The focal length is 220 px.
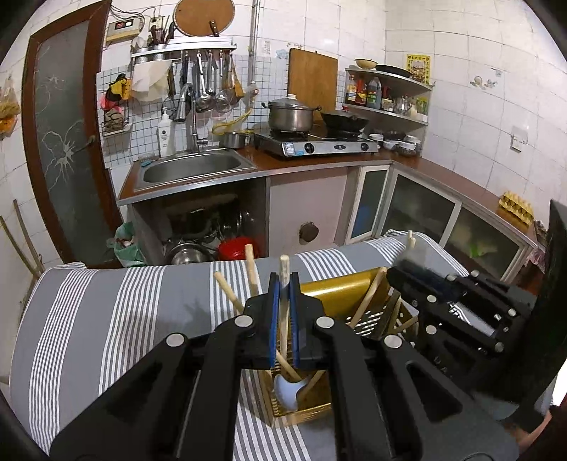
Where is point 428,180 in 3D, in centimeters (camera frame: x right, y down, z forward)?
(87.2, -27.5, 108.3)

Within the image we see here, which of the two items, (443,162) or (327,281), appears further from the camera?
(443,162)

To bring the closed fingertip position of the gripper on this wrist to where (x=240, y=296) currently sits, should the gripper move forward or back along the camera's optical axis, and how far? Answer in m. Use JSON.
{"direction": "forward", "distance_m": 0.206}

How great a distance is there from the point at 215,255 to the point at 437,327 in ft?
3.925

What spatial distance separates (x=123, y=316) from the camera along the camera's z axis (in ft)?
0.861

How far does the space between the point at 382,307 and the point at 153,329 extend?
12.19 inches

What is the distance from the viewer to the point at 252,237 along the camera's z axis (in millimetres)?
1222

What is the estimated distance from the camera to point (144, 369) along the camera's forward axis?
49mm

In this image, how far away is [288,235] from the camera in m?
1.237

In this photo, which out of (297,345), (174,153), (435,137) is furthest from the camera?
(435,137)

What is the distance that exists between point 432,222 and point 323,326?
1439mm

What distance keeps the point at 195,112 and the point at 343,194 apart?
3.262ft

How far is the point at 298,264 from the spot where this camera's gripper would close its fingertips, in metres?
0.287

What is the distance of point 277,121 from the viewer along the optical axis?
1043 millimetres

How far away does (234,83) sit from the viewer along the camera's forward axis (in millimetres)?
1057

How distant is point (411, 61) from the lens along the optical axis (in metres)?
1.270

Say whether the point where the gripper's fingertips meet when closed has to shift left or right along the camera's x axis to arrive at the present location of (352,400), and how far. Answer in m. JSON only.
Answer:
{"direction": "right", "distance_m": 0.019}

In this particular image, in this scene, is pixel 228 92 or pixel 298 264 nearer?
pixel 298 264

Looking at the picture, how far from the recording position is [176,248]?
42.77 inches

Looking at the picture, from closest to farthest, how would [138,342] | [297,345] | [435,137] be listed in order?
[297,345] → [138,342] → [435,137]

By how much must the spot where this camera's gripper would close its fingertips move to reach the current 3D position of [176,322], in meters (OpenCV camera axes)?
(-0.160, 0.111, 0.148)

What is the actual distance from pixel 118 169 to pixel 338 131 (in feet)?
4.496

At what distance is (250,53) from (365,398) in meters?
1.499

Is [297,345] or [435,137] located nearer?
[297,345]

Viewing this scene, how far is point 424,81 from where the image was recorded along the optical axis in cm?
126.5

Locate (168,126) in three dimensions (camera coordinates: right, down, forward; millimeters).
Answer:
(-631, -551, 996)

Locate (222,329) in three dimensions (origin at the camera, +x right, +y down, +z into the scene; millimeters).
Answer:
(-23, 39, 73)
